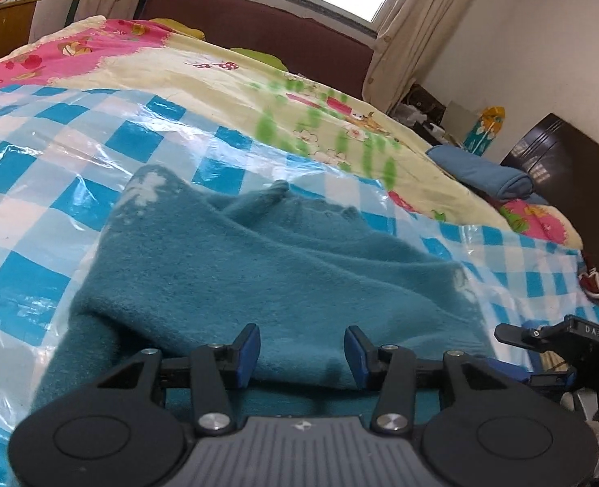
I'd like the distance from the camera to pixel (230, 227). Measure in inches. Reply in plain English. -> Relative to the camera, pixel (230, 227) sits at a depth of 9.2 in.
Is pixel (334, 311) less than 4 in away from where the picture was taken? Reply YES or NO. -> NO.
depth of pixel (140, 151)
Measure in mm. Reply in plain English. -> From where the picture was taken, pixel (140, 151) is about 283 mm away.
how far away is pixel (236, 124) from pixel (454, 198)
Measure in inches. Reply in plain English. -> The straight-line distance between pixel (454, 198) and pixel (236, 124) is 17.3 in.
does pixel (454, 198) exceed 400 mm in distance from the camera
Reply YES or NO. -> YES.
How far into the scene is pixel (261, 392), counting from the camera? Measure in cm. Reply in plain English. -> Pixel (261, 392) appears at a camera distance of 16.2 cm.
